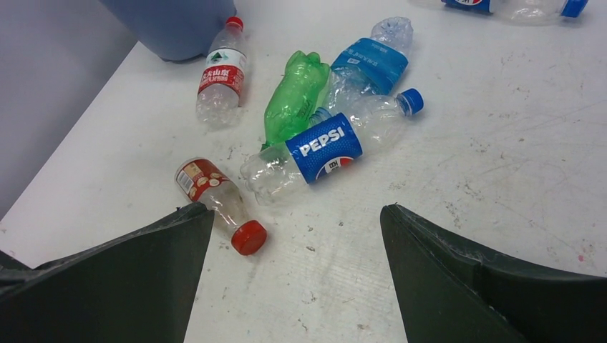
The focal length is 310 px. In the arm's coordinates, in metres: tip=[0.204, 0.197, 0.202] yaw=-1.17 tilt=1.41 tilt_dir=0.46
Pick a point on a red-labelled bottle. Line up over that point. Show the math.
Red-labelled bottle: pixel (207, 187)
Spot straight below the gripper: (361, 283)
Error right in the picture ≈ -0.167 m
Error up in the picture ≈ 0.113 m
Picture right, in the arm's axes = (cos(yaw), sin(yaw)) = (cos(-1.17), sin(-1.17)) = (0.390, -0.921)
Picture up, in the arm's axes = (-sin(yaw), cos(yaw)) = (0.921, 0.390)
Move = error right · picture right + error up · picture up = -0.167 · (0.390, -0.921) + 0.113 · (0.921, 0.390) = (0.039, 0.198) m
Goal = tip + move = (0.204, 0.197) + (0.039, 0.198) = (0.243, 0.395) m
Length of the move = √(0.039² + 0.198²) = 0.202 m
Lined up already (within 0.02 m)? 0.202 ≥ 0.02, so no
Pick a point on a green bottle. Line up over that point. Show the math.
Green bottle: pixel (300, 92)
Spot straight below the gripper: (361, 283)
Error right in the picture ≈ -0.049 m
Error up in the picture ≈ 0.236 m
Picture right, in the arm's axes = (cos(yaw), sin(yaw)) = (cos(-1.17), sin(-1.17)) = (0.390, -0.921)
Picture up, in the arm's axes = (-sin(yaw), cos(yaw)) = (0.921, 0.390)
Move = error right · picture right + error up · picture up = -0.049 · (0.390, -0.921) + 0.236 · (0.921, 0.390) = (0.198, 0.137) m
Goal = tip + move = (0.204, 0.197) + (0.198, 0.137) = (0.402, 0.334) m
Length of the move = √(0.198² + 0.137²) = 0.241 m
Lined up already (within 0.02 m)? 0.241 ≥ 0.02, so no
